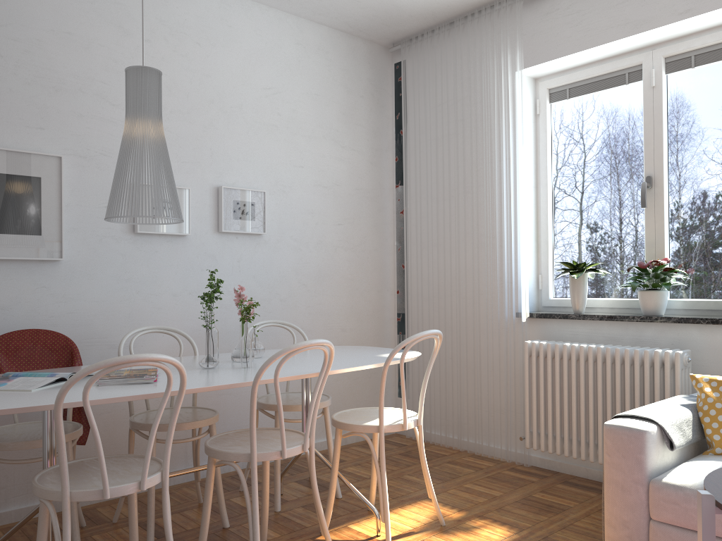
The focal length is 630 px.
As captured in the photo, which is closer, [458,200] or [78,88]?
[78,88]

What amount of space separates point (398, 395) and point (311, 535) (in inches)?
78.6

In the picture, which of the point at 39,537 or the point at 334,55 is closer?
the point at 39,537

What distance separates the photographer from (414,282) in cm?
447

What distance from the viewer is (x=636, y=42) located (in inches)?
137

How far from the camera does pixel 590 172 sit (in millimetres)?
3825

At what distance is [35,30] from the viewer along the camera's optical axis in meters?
3.08

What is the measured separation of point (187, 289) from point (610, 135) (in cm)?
265

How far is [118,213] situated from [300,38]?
7.77ft

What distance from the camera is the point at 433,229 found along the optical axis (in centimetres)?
432

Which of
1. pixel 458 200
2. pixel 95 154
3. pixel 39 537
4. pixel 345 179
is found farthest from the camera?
pixel 345 179

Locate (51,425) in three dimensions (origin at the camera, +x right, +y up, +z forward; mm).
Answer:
(-1102, -514, 2224)

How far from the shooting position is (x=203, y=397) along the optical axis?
12.0 ft

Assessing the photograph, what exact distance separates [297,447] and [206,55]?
2.49 m

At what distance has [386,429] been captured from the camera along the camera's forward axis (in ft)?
8.73

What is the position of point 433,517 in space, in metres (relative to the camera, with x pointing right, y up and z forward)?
(0.35, -1.13, 2.99)

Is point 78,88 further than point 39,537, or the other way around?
point 78,88

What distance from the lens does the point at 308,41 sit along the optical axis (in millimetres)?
4214

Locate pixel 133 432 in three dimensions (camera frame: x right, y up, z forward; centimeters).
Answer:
(-107, -71, 294)

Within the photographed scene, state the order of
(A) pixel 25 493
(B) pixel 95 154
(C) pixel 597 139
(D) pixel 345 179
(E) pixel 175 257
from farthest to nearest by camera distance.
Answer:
(D) pixel 345 179
(C) pixel 597 139
(E) pixel 175 257
(B) pixel 95 154
(A) pixel 25 493

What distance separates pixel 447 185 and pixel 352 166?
701 mm

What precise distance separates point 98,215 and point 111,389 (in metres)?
1.48

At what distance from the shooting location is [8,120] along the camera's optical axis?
9.84ft
